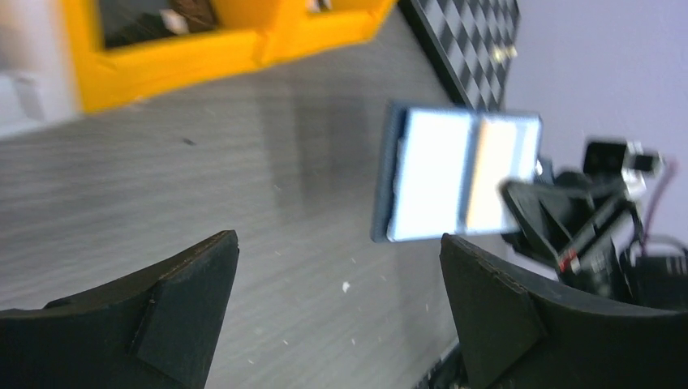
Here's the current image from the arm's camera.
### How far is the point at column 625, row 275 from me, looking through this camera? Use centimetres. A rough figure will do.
34 cm.

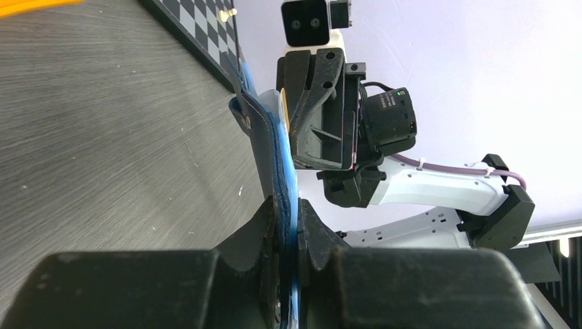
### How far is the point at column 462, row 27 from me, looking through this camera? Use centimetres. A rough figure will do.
66 cm.

